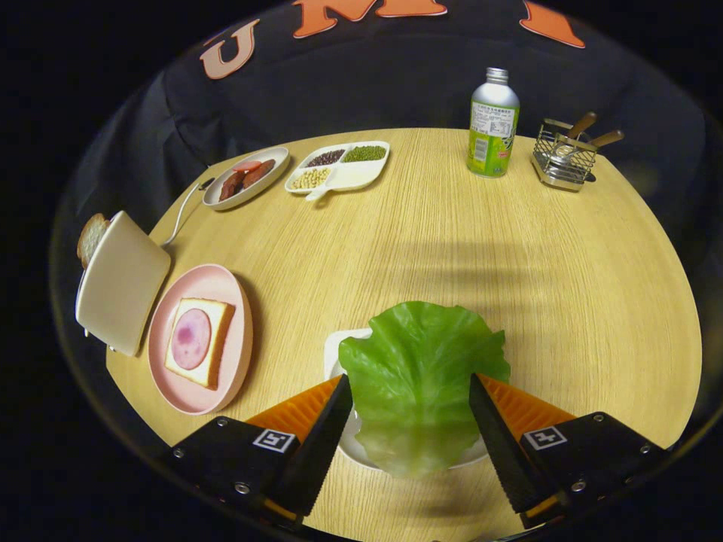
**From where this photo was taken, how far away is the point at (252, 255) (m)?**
Depth: 0.313 meters.

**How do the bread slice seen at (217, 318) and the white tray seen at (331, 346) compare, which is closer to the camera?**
The white tray is in front.

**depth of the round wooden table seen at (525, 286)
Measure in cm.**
19.2 centimeters or so.

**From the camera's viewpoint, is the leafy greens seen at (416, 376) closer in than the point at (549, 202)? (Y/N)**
Y

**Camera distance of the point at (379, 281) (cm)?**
Close to 23.7 centimeters.

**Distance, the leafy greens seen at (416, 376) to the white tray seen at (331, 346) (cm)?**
Somewhere around 9.5 centimeters.

